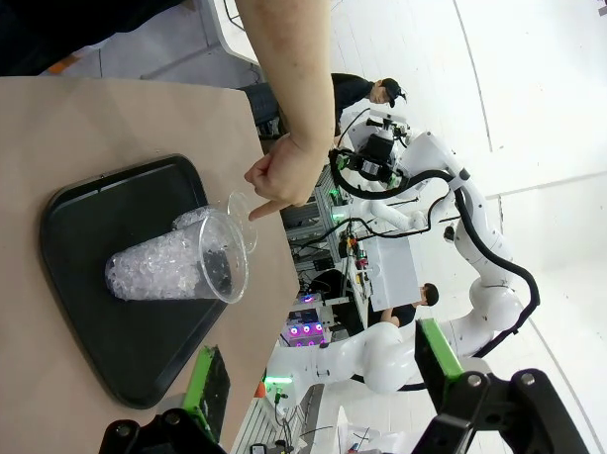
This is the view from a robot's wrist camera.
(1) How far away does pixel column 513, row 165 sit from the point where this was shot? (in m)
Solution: 3.76 m
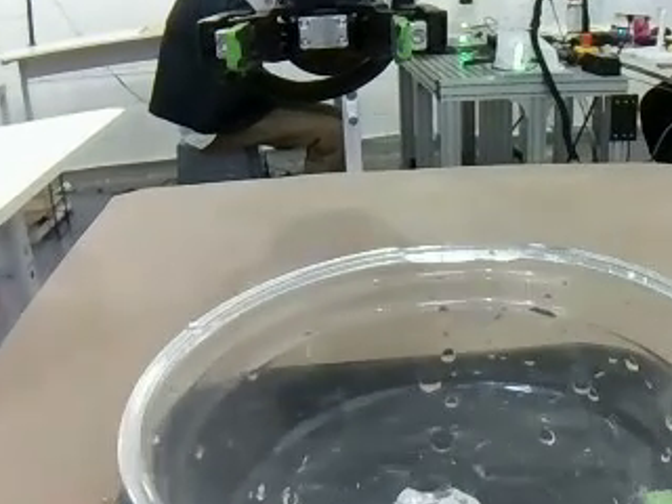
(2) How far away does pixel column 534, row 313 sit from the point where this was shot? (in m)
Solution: 0.14 m
